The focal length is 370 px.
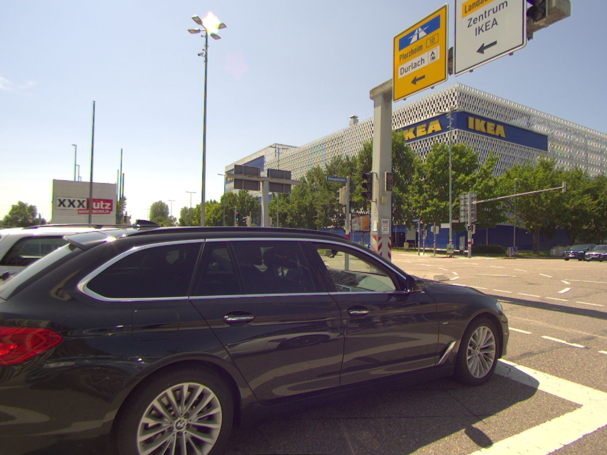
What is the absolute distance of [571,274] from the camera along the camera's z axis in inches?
571

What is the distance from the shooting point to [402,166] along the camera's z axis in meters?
61.4

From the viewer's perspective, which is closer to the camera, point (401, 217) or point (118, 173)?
point (118, 173)

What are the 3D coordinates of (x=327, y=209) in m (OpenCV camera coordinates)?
(4.49, -3.38, 71.92)

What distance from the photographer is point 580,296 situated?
30.3ft

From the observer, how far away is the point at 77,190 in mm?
32291

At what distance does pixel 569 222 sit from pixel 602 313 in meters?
64.1

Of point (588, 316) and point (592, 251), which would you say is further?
point (592, 251)

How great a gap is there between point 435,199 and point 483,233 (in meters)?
27.6

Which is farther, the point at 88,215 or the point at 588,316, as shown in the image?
the point at 88,215

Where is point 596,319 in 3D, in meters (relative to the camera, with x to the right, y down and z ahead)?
(5.03, 1.53, 6.59)

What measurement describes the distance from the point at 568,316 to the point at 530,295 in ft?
7.69

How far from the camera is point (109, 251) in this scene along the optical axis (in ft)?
7.31

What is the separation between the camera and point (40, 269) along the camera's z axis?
6.53 feet

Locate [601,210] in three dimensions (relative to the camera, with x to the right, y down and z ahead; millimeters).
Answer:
(43819, -2378, 56685)

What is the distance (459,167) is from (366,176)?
156 feet

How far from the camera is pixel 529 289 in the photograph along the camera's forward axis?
10080mm

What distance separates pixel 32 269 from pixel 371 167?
34.2 ft

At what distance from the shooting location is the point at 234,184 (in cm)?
2758

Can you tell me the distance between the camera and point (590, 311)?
289 inches

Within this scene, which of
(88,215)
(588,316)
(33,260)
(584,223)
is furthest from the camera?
(584,223)

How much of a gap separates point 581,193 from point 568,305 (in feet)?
195

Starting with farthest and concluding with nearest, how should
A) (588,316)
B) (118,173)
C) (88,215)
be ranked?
1. (118,173)
2. (88,215)
3. (588,316)
